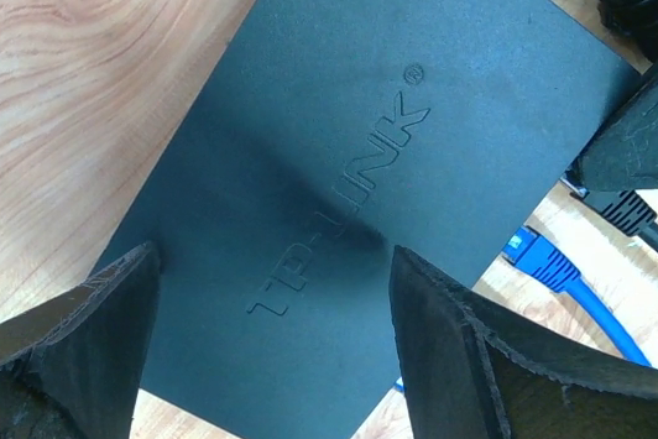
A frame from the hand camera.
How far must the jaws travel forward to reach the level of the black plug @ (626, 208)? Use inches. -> 0.8 inches
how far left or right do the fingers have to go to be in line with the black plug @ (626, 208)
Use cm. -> right: 10.9 centimeters
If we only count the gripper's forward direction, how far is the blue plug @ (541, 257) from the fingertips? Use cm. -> 1.0 centimeters
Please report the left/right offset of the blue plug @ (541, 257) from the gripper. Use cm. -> right: 8.5 centimeters
